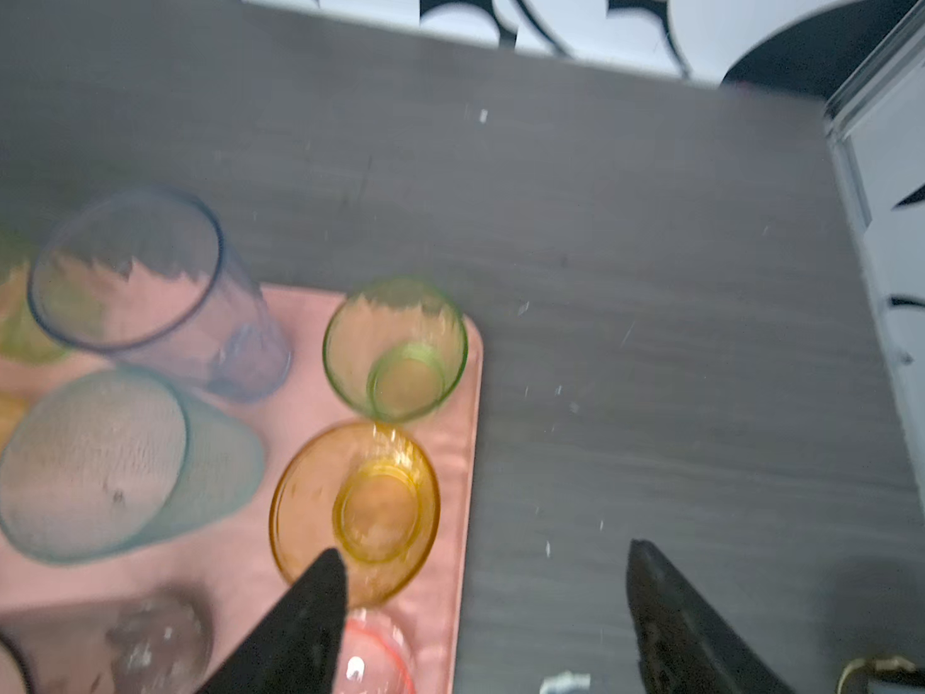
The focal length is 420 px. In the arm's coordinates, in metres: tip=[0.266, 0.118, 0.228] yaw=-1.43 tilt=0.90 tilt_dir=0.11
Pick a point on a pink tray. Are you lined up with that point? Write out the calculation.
Pink tray: at (217, 561)
Going straight down, the gripper lands at: (473, 536)
Gap right in the image ≈ -0.166 m
Gap up in the image ≈ -0.012 m
Image right, in the arm's axes = (cos(yaw), sin(yaw)) = (cos(-1.43), sin(-1.43)) = (0.140, -0.990)
Image up, in the arm's axes = (-sin(yaw), cos(yaw)) = (0.990, 0.140)
Move = gap right × image right + gap up × image up = -0.166 × (0.140, -0.990) + (-0.012) × (0.990, 0.140) = (-0.035, 0.163) m
Goal = tip + move = (0.266, 0.118) + (-0.035, 0.163) = (0.231, 0.281) m
Length of the move = √((-0.035)² + 0.163²) = 0.167 m
Lined up (within 0.02 m)? 0.167 ≥ 0.02, so no
